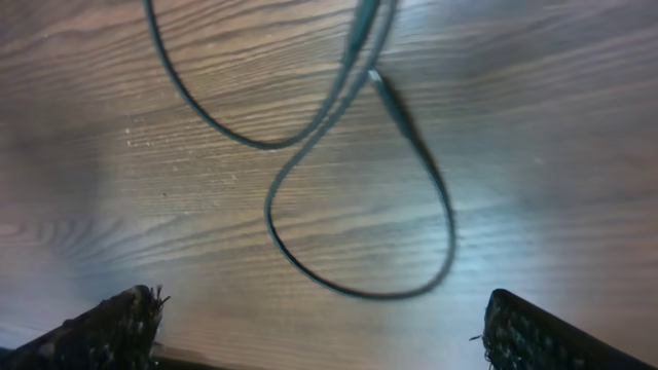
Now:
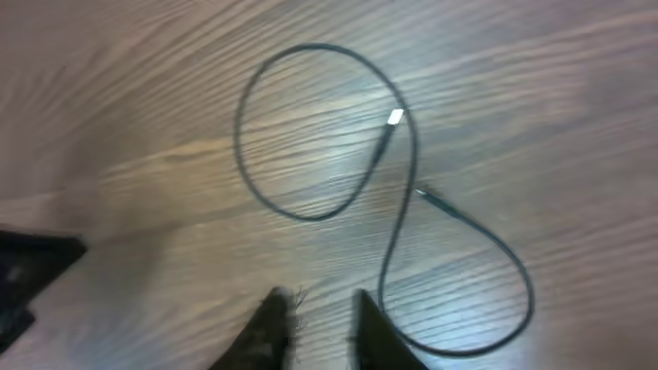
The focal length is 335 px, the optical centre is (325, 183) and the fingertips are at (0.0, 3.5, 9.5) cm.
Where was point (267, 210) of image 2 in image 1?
[198, 118]
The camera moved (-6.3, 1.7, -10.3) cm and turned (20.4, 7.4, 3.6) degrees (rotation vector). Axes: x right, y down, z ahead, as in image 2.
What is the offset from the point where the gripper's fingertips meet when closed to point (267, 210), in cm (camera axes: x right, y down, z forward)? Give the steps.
Match in image 1: (198, 118)
Lens distortion: small
With the camera's turn undone = (198, 118) rotated by (-20.4, -7.4, -3.6) degrees = (145, 248)
Disparity in x = 145 - 267 = -122 px
Pixels from centre = 145 - 325 = -180 px
Depth = (focal length * move right - pixels from centre * move ahead) / disparity = (335 * (-6.3) - (-180) * (-10.3)) / (-122) = (-2110.5 - 1854) / (-122) = -3964.5 / (-122) = 32.5 cm
Right of the camera = (x - centre x) * depth / focal length = (267 - 325) * 32.5 / 335 = -5.6 cm
Down from the camera = (y - centre y) * depth / focal length = (210 - 183) * 32.5 / 335 = 2.6 cm
From the fingertips = (right, down, depth) - fingertips = (-5.6, 2.6, 32.5) - (0.0, 3.5, 9.5) = (-5.6, -0.9, 23.0) cm
Between the fingers? no
